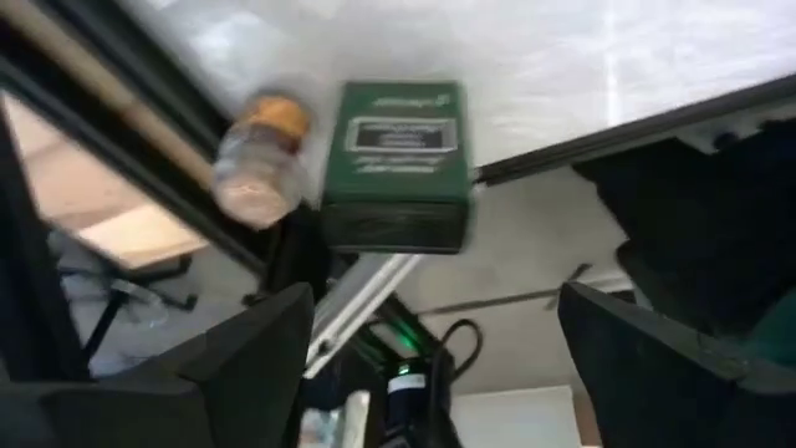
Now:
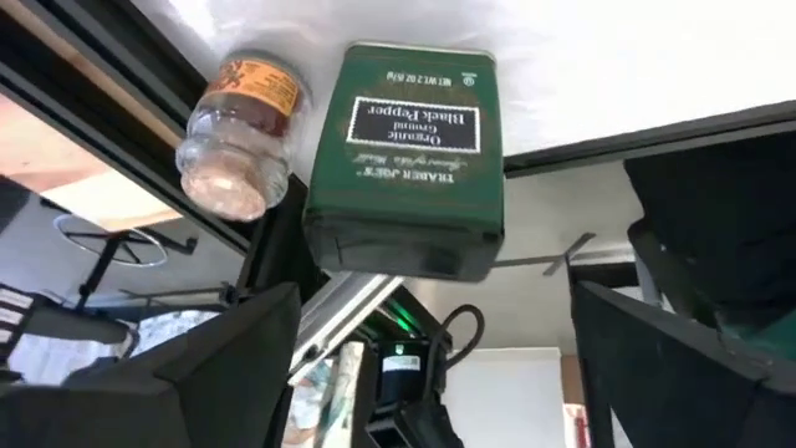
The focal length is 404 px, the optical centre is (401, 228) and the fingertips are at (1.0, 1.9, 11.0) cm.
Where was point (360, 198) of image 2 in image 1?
[362, 186]
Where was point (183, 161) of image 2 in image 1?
[218, 175]
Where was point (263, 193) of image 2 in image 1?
[284, 196]
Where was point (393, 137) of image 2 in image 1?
[385, 144]
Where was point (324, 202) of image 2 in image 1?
[335, 190]
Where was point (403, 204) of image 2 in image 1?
[395, 188]
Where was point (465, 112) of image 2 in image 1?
[441, 123]
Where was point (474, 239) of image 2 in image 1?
[451, 209]
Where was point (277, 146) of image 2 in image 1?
[293, 160]
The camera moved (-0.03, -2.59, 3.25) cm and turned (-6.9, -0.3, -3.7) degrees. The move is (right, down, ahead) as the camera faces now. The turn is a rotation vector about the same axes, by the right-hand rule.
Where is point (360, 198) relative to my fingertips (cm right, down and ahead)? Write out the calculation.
Same point in image 1: (362, 186)
Lens distortion: small
Without the rotation = (362, 186) rotated by (6.9, 0.3, 3.7) degrees = (368, 134)
Shift in y = 134 − 198 = -64 px
Pixels from centre = 134 − 228 = -94 px
Depth = (focal length × move down − pixels from centre × move ahead) / shift = (404 × (-2.59) − (-94) × 3.25) / (-64) = (-1046.36 − (-305.5)) / (-64) = -740.86 / (-64) = 11.6 cm
Right of the camera = (x − centre x) × depth / focal length = (360 − 401) × 11.6 / 404 = -1.2 cm
Down from the camera = (y − centre y) × depth / focal length = (198 − 228) × 11.6 / 404 = -0.9 cm
From the fingertips = (right, down, depth) − fingertips = (-1.2, -0.9, 11.6) − (1.0, 1.9, 11.0) = (-2.2, -2.8, 0.6) cm
Between the fingers? no
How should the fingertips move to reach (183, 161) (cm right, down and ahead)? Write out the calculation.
Same point in image 1: (218, 175)
Lens distortion: small
Without the rotation = (218, 175) rotated by (6.9, 0.3, 3.7) degrees = (221, 113)
Shift in y = 113 − 161 = -48 px
Pixels from centre = 113 − 228 = -115 px
Depth = (focal length × move down − pixels from centre × move ahead) / shift = (404 × (-2.59) − (-115) × 3.25) / (-48) = (-1046.36 − (-373.75)) / (-48) = -672.61 / (-48) = 14.0 cm
Right of the camera = (x − centre x) × depth / focal length = (183 − 401) × 14.0 / 404 = -7.6 cm
Down from the camera = (y − centre y) × depth / focal length = (161 − 228) × 14.0 / 404 = -2.3 cm
From the fingertips = (right, down, depth) − fingertips = (-7.6, -2.3, 14.0) − (1.0, 1.9, 11.0) = (-8.6, -4.2, 3.0) cm
Between the fingers? no
